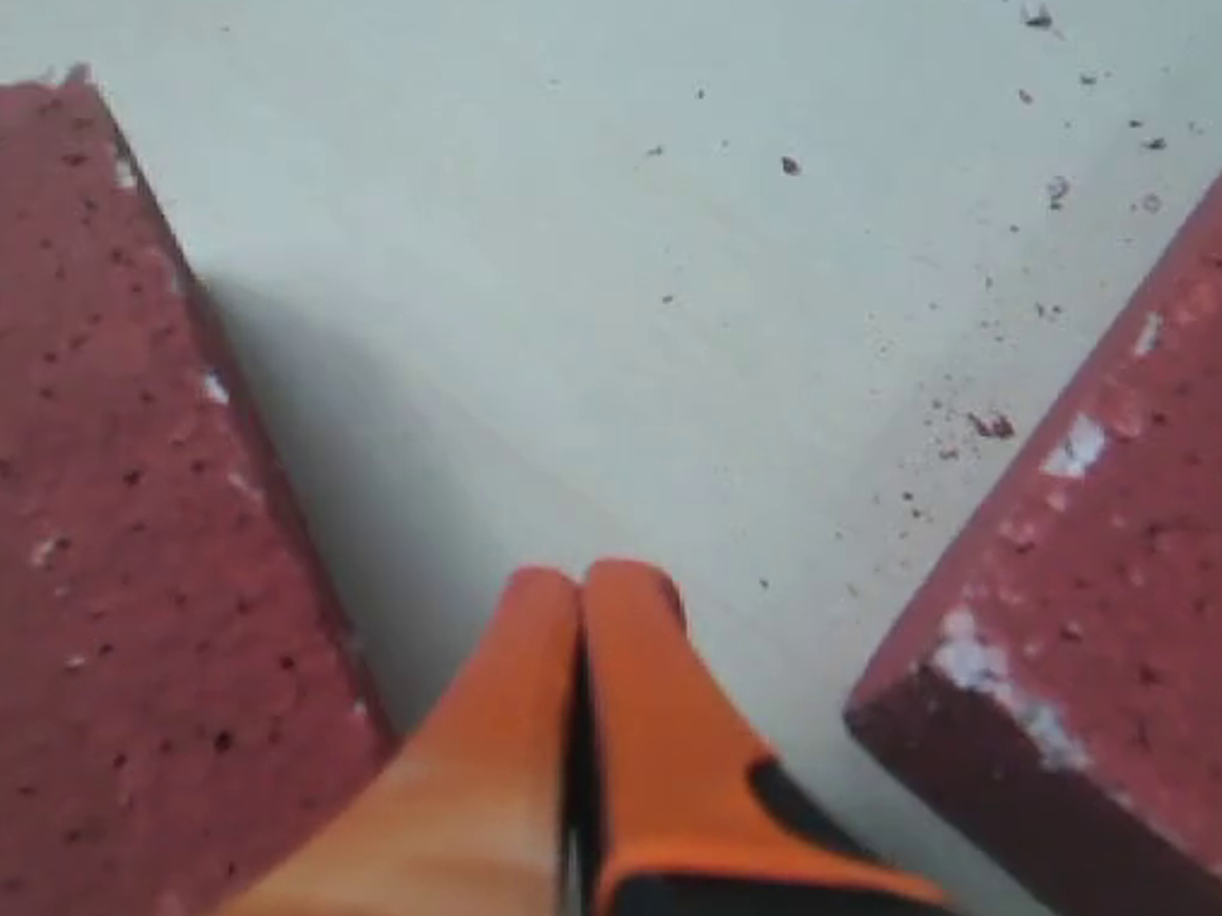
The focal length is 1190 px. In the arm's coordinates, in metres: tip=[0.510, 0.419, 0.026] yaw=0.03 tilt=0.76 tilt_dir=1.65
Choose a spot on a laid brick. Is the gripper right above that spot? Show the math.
Laid brick: pixel (1175, 582)
Spot straight below the gripper: (596, 701)
Offset right in the image ≈ 0.058 m
Offset up in the image ≈ 0.006 m
Image right, in the arm's axes = (cos(yaw), sin(yaw)) = (cos(0.03), sin(0.03)) = (1.000, 0.030)
Image up, in the arm's axes = (-sin(yaw), cos(yaw)) = (-0.030, 1.000)
Move = offset right · image right + offset up · image up = 0.058 · (1.000, 0.030) + 0.006 · (-0.030, 1.000) = (0.058, 0.008) m
Target = tip + move = (0.510, 0.419) + (0.058, 0.008) = (0.568, 0.427) m
Length of the move = √(0.058² + 0.008²) = 0.059 m
Lined up (within 0.02 m)? 0.059 ≥ 0.02, so no
